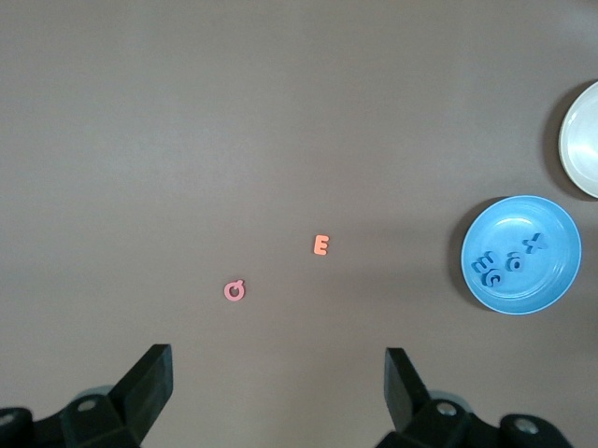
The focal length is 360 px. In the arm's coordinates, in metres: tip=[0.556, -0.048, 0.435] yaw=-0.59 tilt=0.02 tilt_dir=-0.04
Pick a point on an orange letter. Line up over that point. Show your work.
Orange letter: pixel (320, 245)
Going straight down, the gripper lands at: (292, 244)
Error right in the image ≈ 0.047 m
Error up in the image ≈ -0.001 m
Image right, in the arm's axes = (cos(yaw), sin(yaw)) = (cos(-0.59), sin(-0.59)) = (0.831, -0.556)
Image up, in the arm's axes = (-sin(yaw), cos(yaw)) = (0.556, 0.831)
Move = error right · image right + error up · image up = 0.047 · (0.831, -0.556) + (-0.001) · (0.556, 0.831) = (0.039, -0.027) m
New position = tip + move = (0.556, -0.048) + (0.039, -0.027) = (0.595, -0.075) m
Length of the move = √(0.039² + (-0.027)²) = 0.047 m
Lined up already (within 0.02 m)? 0.047 ≥ 0.02, so no
